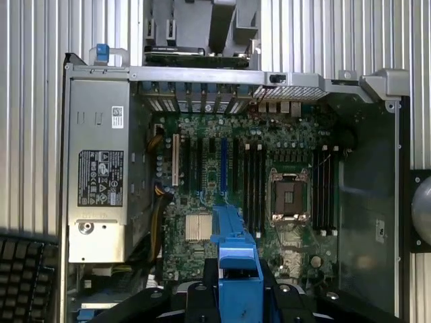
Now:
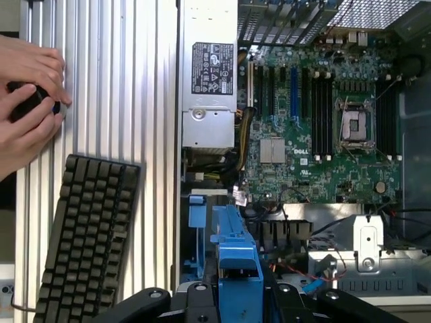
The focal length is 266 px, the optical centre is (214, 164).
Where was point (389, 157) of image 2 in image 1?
[323, 230]
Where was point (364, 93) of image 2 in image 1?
[301, 162]
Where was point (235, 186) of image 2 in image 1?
[150, 275]
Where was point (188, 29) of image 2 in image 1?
[73, 136]
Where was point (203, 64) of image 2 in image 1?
[90, 174]
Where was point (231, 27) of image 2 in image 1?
[121, 132]
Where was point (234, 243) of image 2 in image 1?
on the gripper
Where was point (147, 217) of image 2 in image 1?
hidden
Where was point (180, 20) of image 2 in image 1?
[65, 127]
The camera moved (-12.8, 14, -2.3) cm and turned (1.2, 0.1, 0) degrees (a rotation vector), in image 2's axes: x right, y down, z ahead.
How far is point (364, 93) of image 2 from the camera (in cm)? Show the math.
Same point in image 1: (301, 162)
Lens distortion: small
Corrected for the turn = (301, 162) rotated by (-1.2, -0.1, 0) degrees = (300, 168)
Shift in y = 168 - 93 = 75 px
Pixels from centre = 168 - 164 = 4 px
Depth = (focal length * move down - pixels from centre * move ahead) / shift = (266 * 14 - 4 * (-2.3)) / 75 = (3724 - (-9.2)) / 75 = 3733.2 / 75 = 49.8 cm
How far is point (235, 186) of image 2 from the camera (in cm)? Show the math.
Same point in image 1: (150, 275)
Lens distortion: small
Corrected for the turn = (150, 275) rotated by (-1.2, -0.1, 0) degrees = (149, 282)
Shift in y = 282 - 186 = 96 px
Pixels from centre = 282 - 164 = 118 px
Depth = (focal length * move down - pixels from centre * move ahead) / shift = (266 * 14 - 118 * (-2.3)) / 96 = (3724 - (-271.4)) / 96 = 3995.4 / 96 = 41.6 cm
